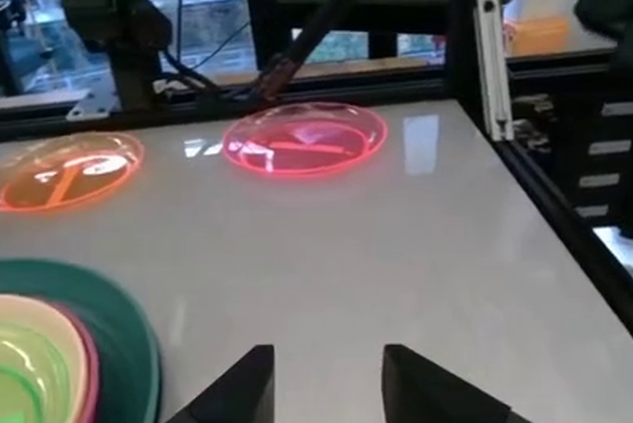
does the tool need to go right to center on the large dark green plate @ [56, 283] No.
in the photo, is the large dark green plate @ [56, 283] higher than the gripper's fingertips Yes.
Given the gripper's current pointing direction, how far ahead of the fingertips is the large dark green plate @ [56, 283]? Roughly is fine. Roughly 19 cm.
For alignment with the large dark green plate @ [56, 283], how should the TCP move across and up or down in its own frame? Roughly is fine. Left: 14 cm; down: 5 cm.
